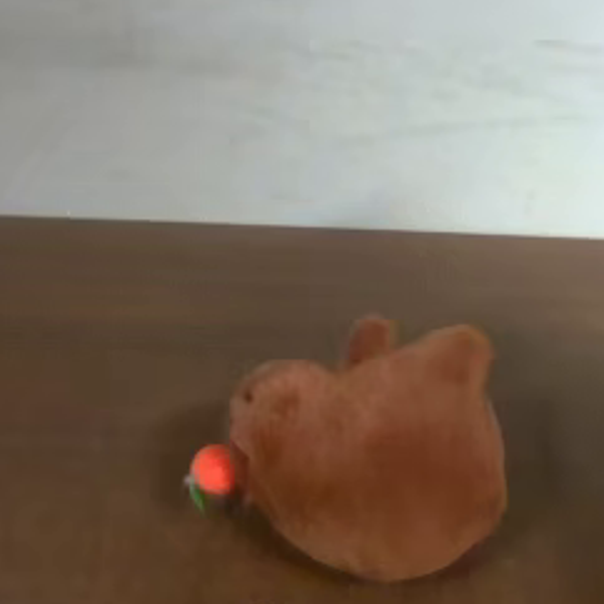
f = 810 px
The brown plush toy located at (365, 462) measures 11.0 centimeters across.
